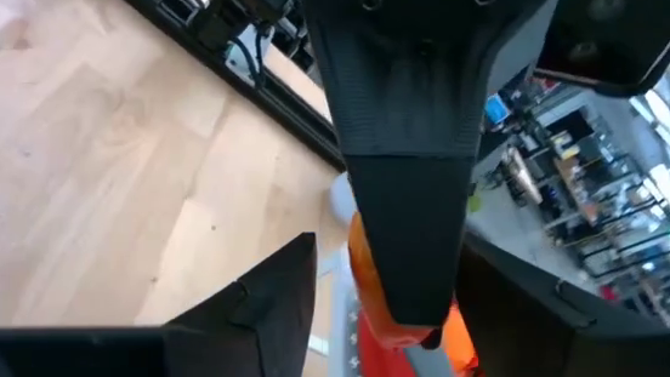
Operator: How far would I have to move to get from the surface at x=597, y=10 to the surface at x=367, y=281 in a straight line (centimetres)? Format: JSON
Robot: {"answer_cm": 11.3}
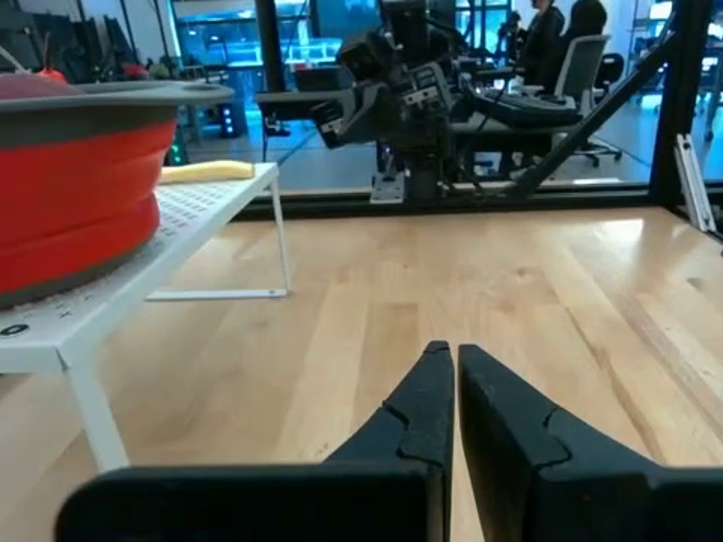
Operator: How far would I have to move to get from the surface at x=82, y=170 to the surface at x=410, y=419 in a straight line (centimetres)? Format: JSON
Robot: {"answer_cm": 18.7}
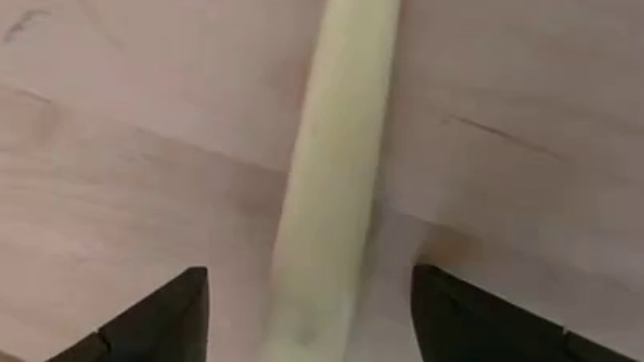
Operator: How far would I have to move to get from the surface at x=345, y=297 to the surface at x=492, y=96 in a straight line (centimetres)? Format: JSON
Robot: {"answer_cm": 4.7}
